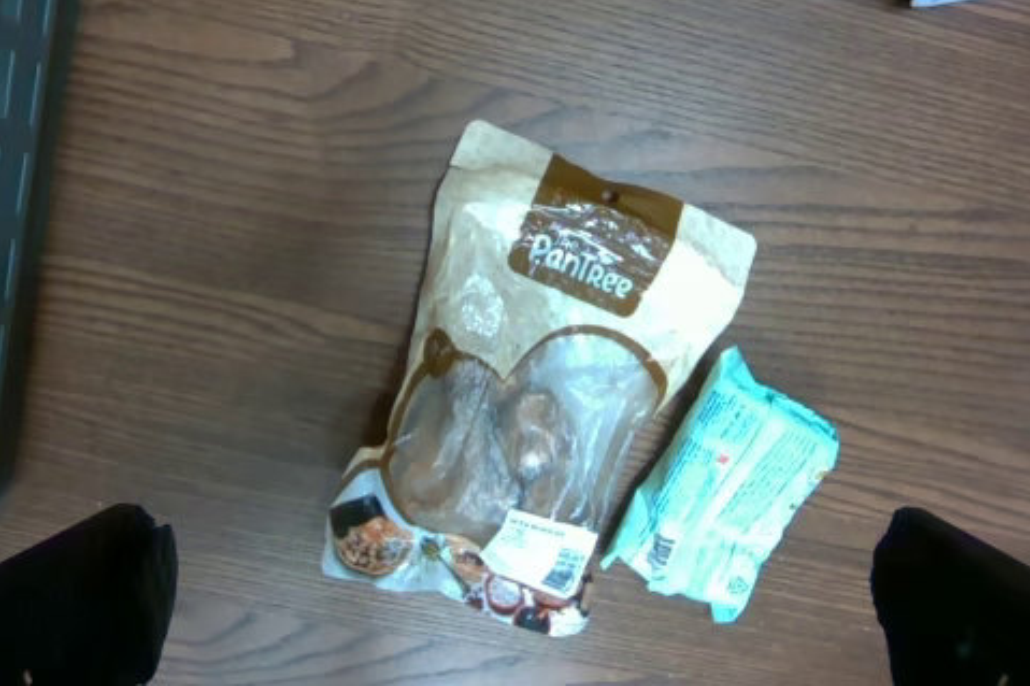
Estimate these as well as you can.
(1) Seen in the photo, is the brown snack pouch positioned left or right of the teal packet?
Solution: left
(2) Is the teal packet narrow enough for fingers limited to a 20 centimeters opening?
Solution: yes
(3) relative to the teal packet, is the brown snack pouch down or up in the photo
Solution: up
